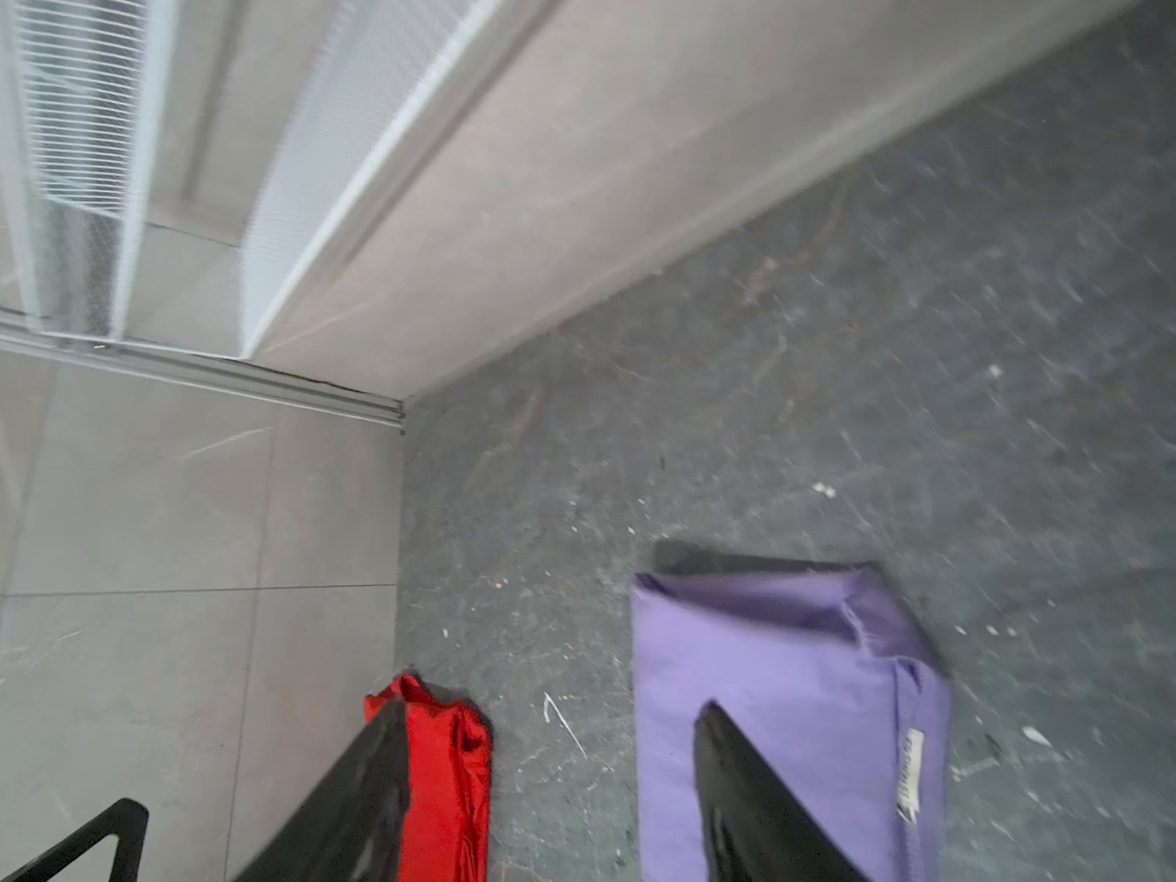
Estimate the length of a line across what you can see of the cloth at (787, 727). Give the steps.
Real span ~ 21.5 cm
Endpoints: (636, 730), (948, 724)
Apparent span = sqrt((948 - 636)**2 + (730 - 724)**2) = 312 px
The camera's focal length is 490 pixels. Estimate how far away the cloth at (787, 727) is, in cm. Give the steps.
Distance = focal length * real span / apparent span = 490 * 21.5 / 312 = 33.8 cm
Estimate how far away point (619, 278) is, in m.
0.501
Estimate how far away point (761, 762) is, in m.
0.074
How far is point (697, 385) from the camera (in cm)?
41.7
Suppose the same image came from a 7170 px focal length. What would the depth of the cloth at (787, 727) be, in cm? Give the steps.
Distance = focal length * real span / apparent span = 7170 * 21.5 / 312 = 494.1 cm
